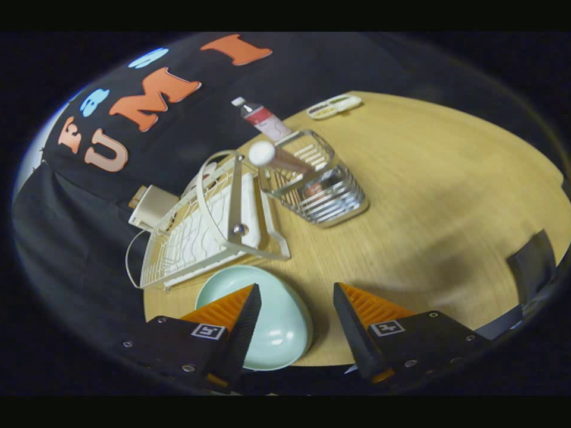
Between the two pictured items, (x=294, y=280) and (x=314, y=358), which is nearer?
(x=314, y=358)

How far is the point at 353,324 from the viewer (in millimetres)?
80

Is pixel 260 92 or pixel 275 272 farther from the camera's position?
pixel 260 92

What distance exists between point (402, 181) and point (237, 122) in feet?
2.216

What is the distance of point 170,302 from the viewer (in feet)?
1.179

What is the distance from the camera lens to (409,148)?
0.685 ft

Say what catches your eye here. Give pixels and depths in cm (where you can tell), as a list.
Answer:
- wire basket [319,181]
- small flat white case [333,106]: 40.8 cm
- cream dish rack [206,223]
- bottle [262,117]: 38.9 cm
- wooden table [438,196]: 15.3 cm
- pale green plate [274,312]

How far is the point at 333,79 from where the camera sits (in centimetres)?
54.2

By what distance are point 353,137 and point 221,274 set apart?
33.4cm

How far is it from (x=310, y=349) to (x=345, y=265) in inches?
4.45

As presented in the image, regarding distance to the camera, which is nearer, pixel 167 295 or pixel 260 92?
pixel 167 295

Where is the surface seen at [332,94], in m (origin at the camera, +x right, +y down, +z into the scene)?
(0.180, -0.536, 0.585)

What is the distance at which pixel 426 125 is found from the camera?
0.205m

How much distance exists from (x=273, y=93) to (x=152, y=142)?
559mm

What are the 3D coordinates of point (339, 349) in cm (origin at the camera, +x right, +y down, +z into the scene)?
(5.2, 14.9, 13.3)

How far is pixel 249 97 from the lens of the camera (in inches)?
22.81

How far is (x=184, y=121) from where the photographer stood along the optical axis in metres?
0.602

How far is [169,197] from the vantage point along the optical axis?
28.18 inches
